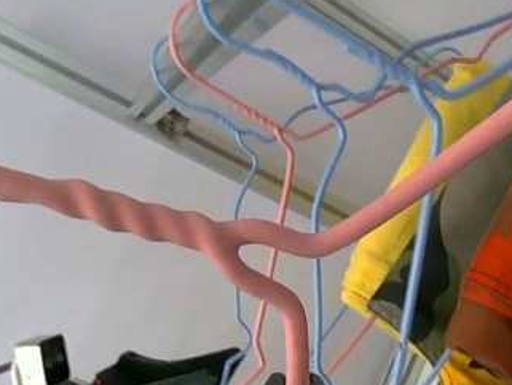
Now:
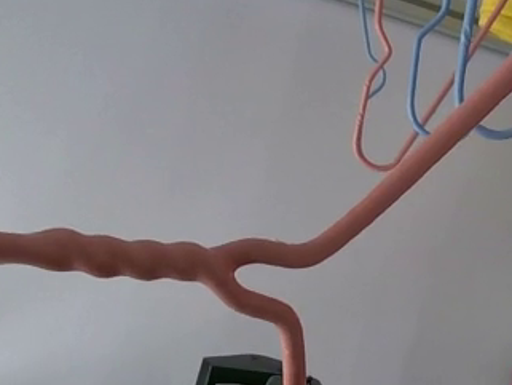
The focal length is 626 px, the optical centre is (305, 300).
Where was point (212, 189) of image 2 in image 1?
[37, 321]
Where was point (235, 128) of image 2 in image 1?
[70, 262]
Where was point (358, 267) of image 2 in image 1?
out of view
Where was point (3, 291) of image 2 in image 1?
out of view
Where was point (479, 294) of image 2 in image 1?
out of view
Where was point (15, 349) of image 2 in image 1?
out of view
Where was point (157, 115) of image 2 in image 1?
out of view
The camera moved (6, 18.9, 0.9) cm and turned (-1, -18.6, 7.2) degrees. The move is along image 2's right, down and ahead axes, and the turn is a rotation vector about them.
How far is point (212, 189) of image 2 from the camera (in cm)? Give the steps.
Match in image 1: (37, 321)
Lens distortion: small
With the camera's turn undone = (37, 321) rotated by (1, 18.6, -7.2) degrees = (258, 327)
Shift in y = 327 - 189 = 138 px
Pixels from centre = 327 - 300 = 27 px
Depth = (focal length × move down - pixels from centre × move ahead) / shift = (626 × 18.9 - 27 × 0.9) / 138 = (11831.4 - 24.3) / 138 = 11807.1 / 138 = 85.6 cm
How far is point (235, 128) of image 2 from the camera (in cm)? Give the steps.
Match in image 1: (70, 262)
Lens distortion: small
With the camera's turn undone = (70, 262) rotated by (1, 18.6, -7.2) degrees = (279, 269)
Shift in y = 269 - 128 = 141 px
Pixels from centre = 269 - 300 = -31 px
Depth = (focal length × move down - pixels from centre × move ahead) / shift = (626 × 18.9 - (-31) × 0.9) / 141 = (11831.4 - (-27.9)) / 141 = 11859.3 / 141 = 84.1 cm
